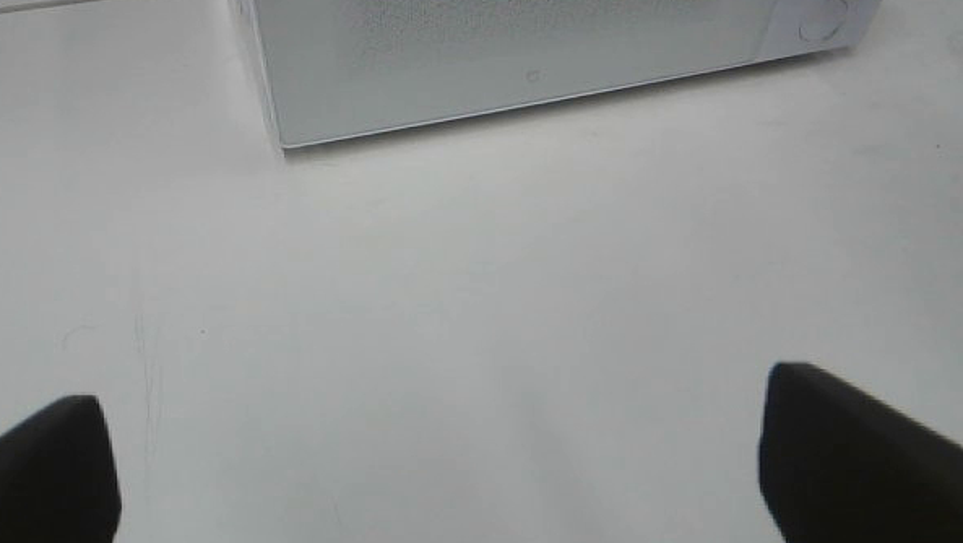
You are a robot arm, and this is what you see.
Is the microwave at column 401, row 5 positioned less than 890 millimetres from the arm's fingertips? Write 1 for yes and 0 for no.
1
